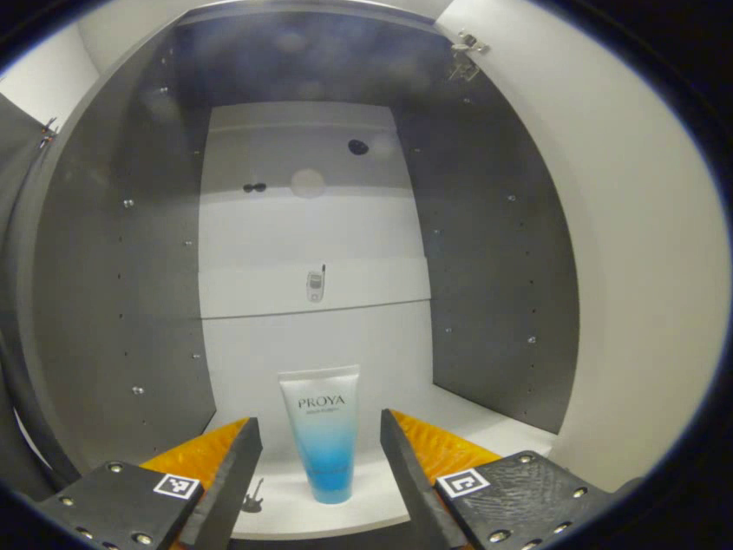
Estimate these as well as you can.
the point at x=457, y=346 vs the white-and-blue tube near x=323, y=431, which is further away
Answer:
The point at x=457, y=346 is deeper.
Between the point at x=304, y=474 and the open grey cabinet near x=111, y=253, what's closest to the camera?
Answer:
The open grey cabinet near x=111, y=253, it seems.
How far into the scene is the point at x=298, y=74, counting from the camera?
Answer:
About 0.378 meters.
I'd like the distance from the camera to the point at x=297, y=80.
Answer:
Depth: 0.400 meters.
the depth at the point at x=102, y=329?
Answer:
0.125 meters, roughly.
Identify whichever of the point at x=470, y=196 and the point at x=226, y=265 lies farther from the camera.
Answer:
The point at x=226, y=265, it's more distant.
